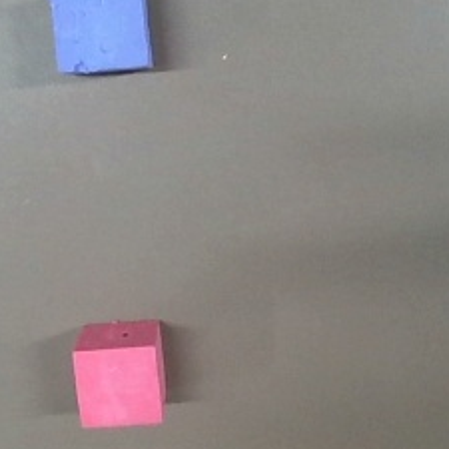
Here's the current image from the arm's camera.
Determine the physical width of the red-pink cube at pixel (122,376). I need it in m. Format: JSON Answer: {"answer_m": 0.064}
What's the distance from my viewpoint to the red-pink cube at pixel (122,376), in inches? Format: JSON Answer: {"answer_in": 21.7}
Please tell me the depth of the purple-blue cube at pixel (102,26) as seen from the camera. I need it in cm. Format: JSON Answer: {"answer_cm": 51.0}
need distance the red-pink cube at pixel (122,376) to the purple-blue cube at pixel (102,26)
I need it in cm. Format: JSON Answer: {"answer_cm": 24.3}
